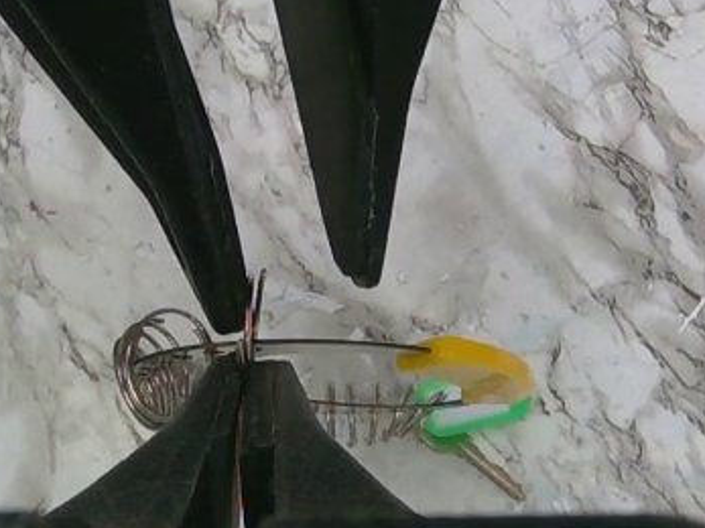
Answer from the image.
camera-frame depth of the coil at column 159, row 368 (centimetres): 32
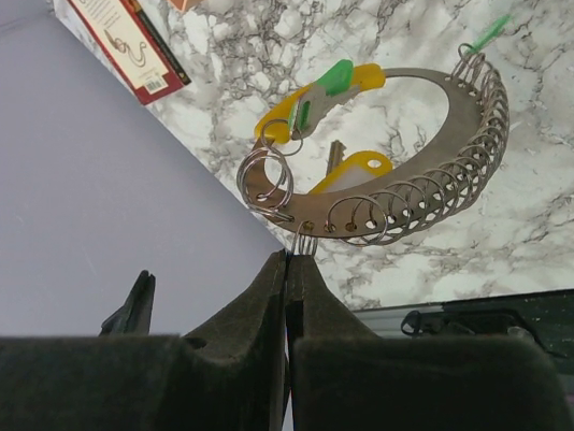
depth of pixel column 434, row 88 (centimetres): 34
